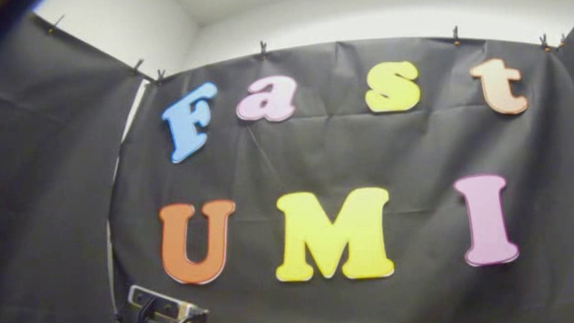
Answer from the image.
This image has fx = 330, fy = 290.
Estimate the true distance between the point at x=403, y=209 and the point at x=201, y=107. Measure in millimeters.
939 mm
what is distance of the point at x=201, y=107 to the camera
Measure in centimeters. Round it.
130 cm
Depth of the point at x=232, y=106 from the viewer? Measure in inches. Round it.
49 in
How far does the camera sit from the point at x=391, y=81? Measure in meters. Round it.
1.10 m
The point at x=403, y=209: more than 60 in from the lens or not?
No
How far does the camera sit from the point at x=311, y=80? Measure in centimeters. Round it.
122 cm
